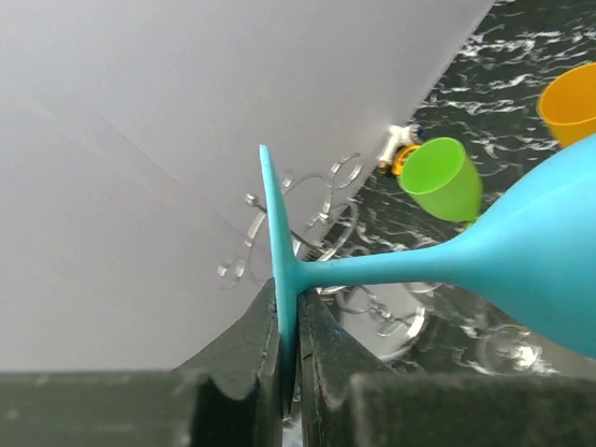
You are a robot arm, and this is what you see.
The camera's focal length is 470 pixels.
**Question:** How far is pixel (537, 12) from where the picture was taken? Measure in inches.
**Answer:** Around 32.6 inches.

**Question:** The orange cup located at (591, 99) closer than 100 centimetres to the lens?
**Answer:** Yes

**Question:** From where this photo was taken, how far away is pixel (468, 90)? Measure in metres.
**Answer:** Somewhere near 0.841 metres.

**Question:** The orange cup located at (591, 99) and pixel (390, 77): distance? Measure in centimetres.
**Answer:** About 42.4 centimetres, straight-line.

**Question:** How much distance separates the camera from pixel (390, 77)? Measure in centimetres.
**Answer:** Approximately 86.9 centimetres.

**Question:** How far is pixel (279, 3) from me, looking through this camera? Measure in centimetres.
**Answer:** That's 72.8 centimetres.

